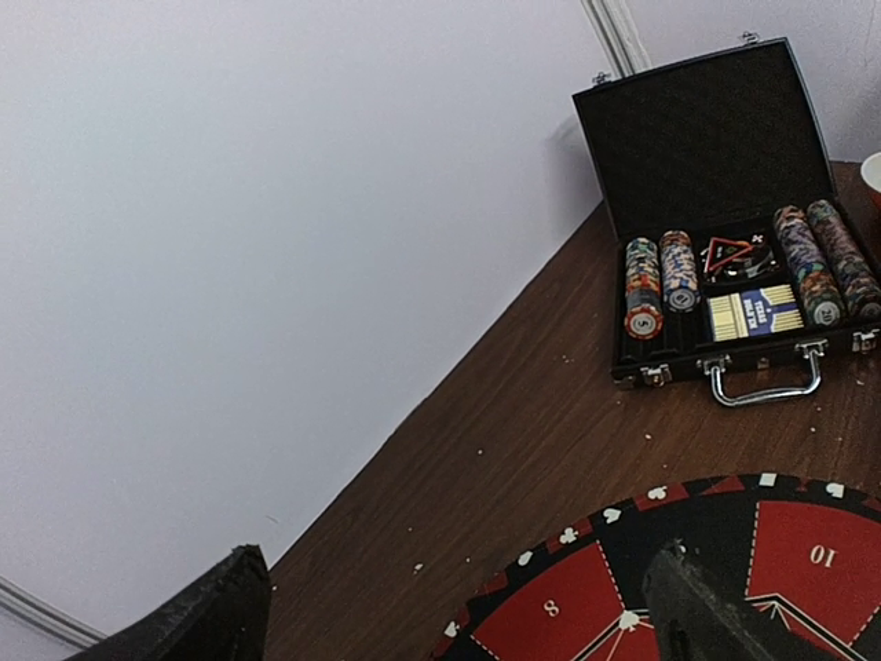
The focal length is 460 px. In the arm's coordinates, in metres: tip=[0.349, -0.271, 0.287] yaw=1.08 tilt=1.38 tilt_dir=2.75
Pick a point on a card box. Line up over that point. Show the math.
Card box: pixel (753, 311)
Where the gripper would land: below the image
Error right in the image ≈ 0.194 m
Error up in the image ≈ 0.285 m
Image right, in the arm's axes = (cos(yaw), sin(yaw)) = (cos(1.08), sin(1.08)) = (0.471, 0.882)
Image up, in the arm's axes = (-sin(yaw), cos(yaw)) = (-0.882, 0.471)
Move = error right × image right + error up × image up = 0.194 × (0.471, 0.882) + 0.285 × (-0.882, 0.471) = (-0.160, 0.305) m
Target = tip + move = (0.349, -0.271) + (-0.160, 0.305) = (0.189, 0.034) m
Distance to move = √((-0.160)² + 0.305²) = 0.344 m
Lined up before moving (within 0.02 m)? 0.344 ≥ 0.02, so no
